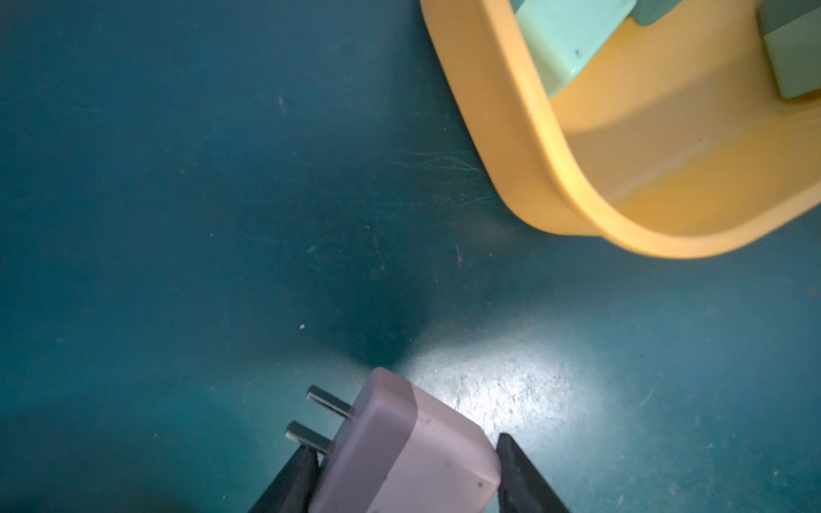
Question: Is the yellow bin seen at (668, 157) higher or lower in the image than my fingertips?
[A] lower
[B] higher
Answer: [B] higher

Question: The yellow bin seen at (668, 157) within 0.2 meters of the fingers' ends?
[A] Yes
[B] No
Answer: [A] Yes

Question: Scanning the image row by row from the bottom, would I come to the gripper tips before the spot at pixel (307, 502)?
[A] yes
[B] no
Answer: [B] no

